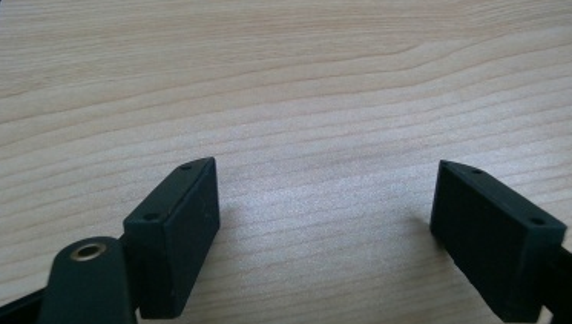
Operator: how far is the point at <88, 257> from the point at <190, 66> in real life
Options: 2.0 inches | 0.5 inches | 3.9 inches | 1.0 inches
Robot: 3.9 inches
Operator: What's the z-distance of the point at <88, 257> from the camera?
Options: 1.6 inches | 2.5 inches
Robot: 2.5 inches
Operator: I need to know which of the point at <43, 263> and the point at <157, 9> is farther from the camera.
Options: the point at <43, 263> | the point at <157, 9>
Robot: the point at <157, 9>
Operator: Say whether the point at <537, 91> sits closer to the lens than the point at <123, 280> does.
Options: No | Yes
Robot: No
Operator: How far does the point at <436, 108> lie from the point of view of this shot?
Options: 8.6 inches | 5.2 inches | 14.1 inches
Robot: 5.2 inches
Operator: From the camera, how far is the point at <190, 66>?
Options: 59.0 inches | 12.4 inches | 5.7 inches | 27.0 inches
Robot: 5.7 inches
